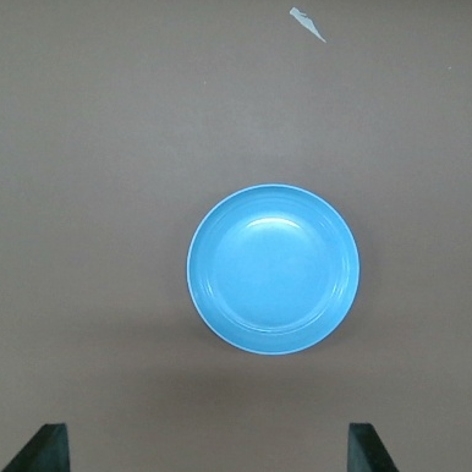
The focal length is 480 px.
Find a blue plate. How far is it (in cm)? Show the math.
Position in the image: (273, 258)
Edges: (187, 269), (358, 269)
Apparent span = 358 - 187 = 171 px
True span: about 19.6 cm
Distance from the camera = focal length * true span / apparent span = 480 * 19.6 / 171 = 55.0 cm
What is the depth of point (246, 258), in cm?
55.9
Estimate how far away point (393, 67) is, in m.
0.550
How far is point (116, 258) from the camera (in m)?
0.569
